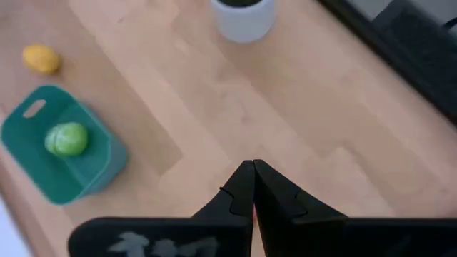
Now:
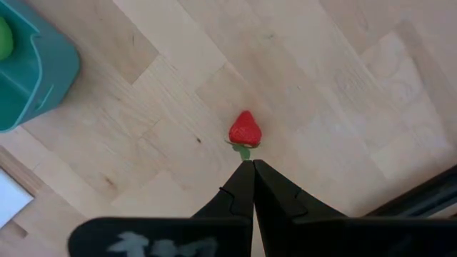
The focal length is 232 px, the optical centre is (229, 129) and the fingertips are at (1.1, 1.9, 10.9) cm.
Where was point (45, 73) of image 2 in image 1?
[109, 164]
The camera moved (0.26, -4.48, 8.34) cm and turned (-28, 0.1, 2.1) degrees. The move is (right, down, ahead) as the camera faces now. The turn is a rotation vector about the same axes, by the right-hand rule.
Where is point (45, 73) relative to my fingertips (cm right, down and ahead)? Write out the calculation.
Match in image 1: (109, 164)
Lens distortion: small
Corrected for the turn = (109, 164) rotated by (28, -0.1, -2.1) degrees = (102, 52)
Parallax in x = 102 - 45 = 57 px
Pixels from centre = 102 - 229 = -127 px
Depth = (focal length * move right - pixels from centre * move ahead) / parallax = (232 * 0.26 - (-127) * 8.34) / 57 = (60.32 - (-1059.18)) / 57 = 1119.5 / 57 = 19.6 cm
Right of the camera ~ -15.8 cm
Down from the camera ~ -4.8 cm
Offset = (right, down, depth) - fingertips = (-15.8, -4.8, 19.6) - (1.1, 1.9, 10.9) = (-16.9, -6.7, 8.7) cm
Between the fingers? no
